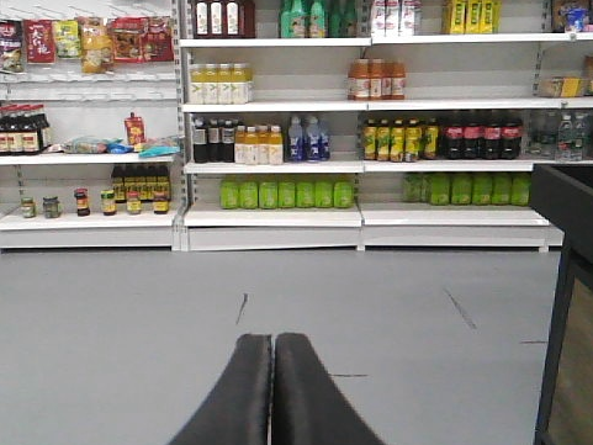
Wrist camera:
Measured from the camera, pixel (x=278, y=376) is 0.10 meters away.
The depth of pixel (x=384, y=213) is 3.10 meters.
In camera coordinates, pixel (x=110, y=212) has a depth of 3.08 meters.
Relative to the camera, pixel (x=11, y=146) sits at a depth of 2.95 meters.
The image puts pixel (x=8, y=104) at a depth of 3.15 meters.
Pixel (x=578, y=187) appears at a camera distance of 1.18 meters.
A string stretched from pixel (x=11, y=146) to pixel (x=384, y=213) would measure 1.87 meters.
